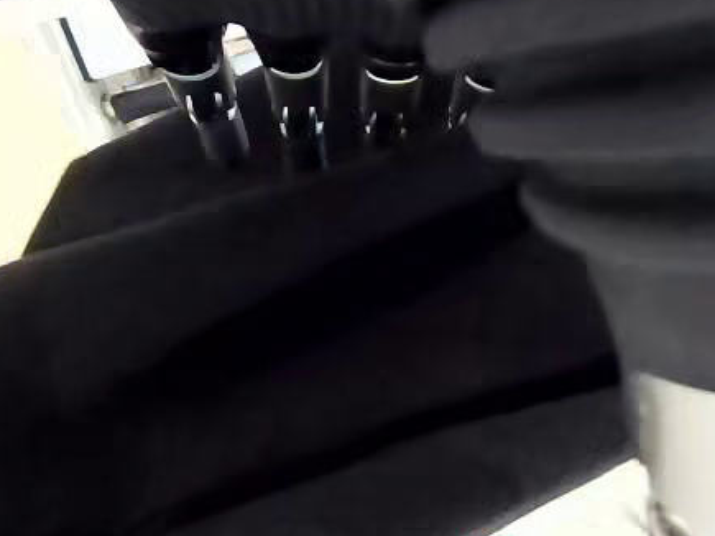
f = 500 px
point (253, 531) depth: 8.4 centimetres
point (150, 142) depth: 16.0 centimetres
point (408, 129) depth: 13.4 centimetres
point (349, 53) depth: 13.4 centimetres
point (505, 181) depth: 9.9 centimetres
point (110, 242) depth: 11.7 centimetres
